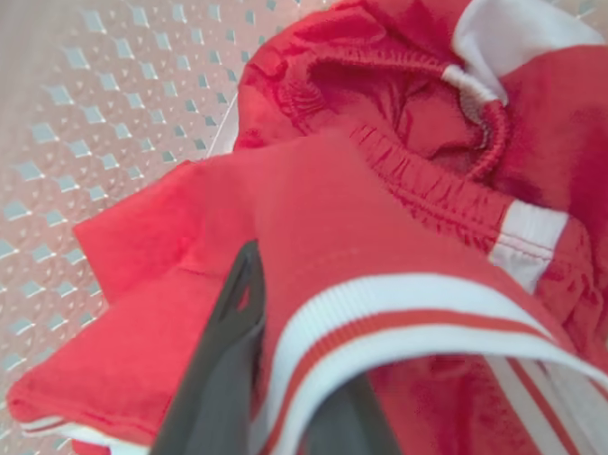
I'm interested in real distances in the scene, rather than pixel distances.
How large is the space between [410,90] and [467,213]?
0.058 m

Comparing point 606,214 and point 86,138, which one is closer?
point 86,138

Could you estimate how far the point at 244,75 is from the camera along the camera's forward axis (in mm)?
201

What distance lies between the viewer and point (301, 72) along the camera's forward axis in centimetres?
18.7

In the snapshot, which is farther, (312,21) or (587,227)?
(312,21)

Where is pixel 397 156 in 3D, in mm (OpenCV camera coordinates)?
(36, -27, 174)

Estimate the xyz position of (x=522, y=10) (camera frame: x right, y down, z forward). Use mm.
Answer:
(77, -77, 160)

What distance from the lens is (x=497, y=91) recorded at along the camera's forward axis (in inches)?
6.81

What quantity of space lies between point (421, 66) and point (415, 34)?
0.015 metres

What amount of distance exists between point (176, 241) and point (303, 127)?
3.17 inches

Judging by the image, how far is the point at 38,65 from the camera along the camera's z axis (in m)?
0.116

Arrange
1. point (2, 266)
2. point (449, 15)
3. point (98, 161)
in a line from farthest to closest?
1. point (449, 15)
2. point (98, 161)
3. point (2, 266)

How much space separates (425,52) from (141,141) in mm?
118

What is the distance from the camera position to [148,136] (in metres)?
0.167

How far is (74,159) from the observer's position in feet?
0.456

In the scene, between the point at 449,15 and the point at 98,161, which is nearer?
the point at 98,161

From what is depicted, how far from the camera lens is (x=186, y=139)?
188mm

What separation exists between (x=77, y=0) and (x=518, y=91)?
0.496ft

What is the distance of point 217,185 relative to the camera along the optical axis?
0.439 ft

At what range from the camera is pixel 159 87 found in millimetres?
163

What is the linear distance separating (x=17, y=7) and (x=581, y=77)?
0.173 meters

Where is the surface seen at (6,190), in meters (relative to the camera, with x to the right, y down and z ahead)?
(-0.086, -0.011, 0.120)

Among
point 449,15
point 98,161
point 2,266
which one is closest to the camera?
point 2,266
